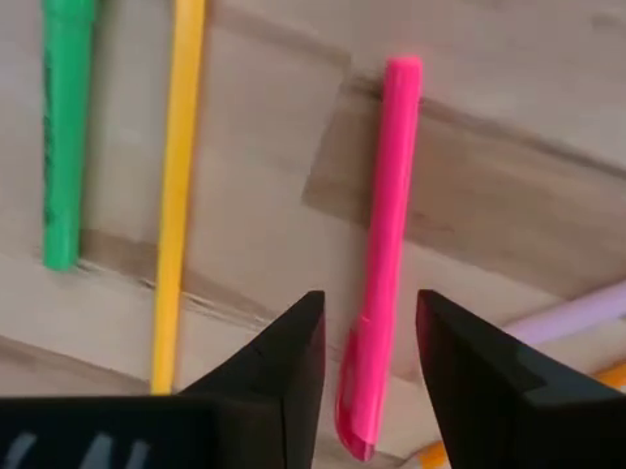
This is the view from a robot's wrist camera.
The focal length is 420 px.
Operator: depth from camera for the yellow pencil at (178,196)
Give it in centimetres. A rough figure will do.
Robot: 13
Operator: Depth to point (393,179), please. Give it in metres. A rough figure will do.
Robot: 0.12
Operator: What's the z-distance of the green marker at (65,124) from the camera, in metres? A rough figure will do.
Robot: 0.12
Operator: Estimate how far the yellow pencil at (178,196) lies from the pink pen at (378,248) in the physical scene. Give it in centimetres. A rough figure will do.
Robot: 6
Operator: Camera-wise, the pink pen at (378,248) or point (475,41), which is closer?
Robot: point (475,41)
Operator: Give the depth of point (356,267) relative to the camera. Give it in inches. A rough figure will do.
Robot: 5
